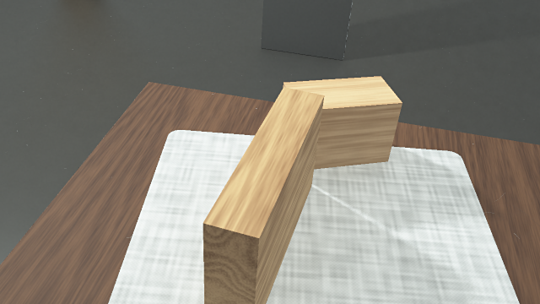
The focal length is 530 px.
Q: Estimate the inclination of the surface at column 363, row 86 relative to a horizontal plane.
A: Approximately 0 degrees.
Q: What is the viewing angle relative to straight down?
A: Approximately 53 degrees.
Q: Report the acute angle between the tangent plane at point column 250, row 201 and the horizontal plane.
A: Approximately 0 degrees.
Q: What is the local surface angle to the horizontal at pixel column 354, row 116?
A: Approximately 90 degrees.
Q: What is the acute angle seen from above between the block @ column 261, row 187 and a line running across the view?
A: Approximately 73 degrees.
